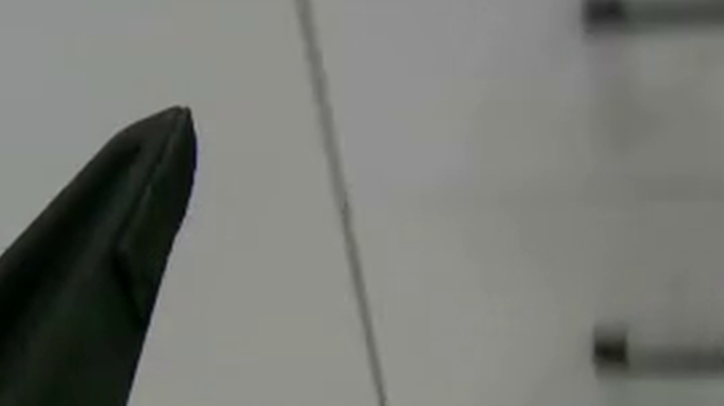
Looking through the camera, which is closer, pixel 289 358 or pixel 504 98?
pixel 504 98

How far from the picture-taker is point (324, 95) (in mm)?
430

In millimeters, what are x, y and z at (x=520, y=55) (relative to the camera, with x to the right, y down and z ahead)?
(74, -68, 405)

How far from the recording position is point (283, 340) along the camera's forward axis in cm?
51.9

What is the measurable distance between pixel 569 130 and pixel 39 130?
0.262m

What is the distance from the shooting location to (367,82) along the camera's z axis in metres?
0.423

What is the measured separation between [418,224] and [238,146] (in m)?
0.099

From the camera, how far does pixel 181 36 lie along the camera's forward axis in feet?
1.388

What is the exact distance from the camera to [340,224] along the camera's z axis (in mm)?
471

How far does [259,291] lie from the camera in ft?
1.648

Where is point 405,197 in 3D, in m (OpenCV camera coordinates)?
(0.023, -0.002, 0.456)

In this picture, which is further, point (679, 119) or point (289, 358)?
point (289, 358)

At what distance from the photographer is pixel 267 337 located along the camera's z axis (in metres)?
0.520

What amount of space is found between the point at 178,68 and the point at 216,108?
26 mm

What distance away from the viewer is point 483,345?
1.653ft

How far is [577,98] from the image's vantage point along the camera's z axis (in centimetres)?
41.2

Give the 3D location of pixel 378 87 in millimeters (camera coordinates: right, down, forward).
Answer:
(9, -54, 424)

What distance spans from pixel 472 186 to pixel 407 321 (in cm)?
9.6

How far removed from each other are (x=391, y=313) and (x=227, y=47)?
0.569ft

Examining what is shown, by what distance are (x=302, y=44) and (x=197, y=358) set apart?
214 mm
